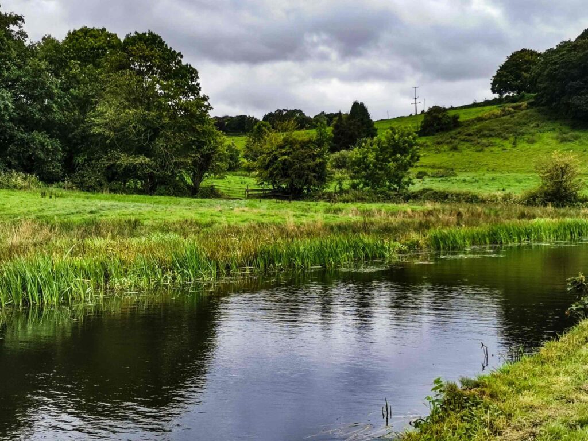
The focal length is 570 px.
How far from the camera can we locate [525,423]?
6527 mm

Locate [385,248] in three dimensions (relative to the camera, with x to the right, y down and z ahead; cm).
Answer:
(414, 127, 2581)

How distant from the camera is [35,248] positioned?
1808 cm

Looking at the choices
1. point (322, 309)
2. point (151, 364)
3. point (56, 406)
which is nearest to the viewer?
point (56, 406)

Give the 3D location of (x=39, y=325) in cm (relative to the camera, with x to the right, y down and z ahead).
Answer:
(-601, 248, 1341)

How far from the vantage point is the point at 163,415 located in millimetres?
8023

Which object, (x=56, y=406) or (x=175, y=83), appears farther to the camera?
(x=175, y=83)

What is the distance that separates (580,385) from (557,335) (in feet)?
13.9

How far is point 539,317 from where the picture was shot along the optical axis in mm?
13656

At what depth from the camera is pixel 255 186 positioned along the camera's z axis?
6184 centimetres

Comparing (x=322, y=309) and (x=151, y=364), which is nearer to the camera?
(x=151, y=364)

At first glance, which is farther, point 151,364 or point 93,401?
point 151,364

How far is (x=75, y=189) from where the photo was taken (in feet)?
157

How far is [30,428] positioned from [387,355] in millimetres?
6286

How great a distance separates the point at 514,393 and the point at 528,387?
0.32 m

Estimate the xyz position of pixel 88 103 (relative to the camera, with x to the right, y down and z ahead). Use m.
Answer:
(-19.44, -11.07, 53.69)

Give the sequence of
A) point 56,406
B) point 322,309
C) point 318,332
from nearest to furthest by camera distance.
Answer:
point 56,406
point 318,332
point 322,309

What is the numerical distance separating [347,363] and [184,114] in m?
45.3

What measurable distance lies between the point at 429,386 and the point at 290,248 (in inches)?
541

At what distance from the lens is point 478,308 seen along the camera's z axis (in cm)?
1512

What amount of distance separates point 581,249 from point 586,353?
70.6 ft

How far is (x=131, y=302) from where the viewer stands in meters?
16.0

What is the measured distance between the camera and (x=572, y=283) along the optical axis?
51.7ft
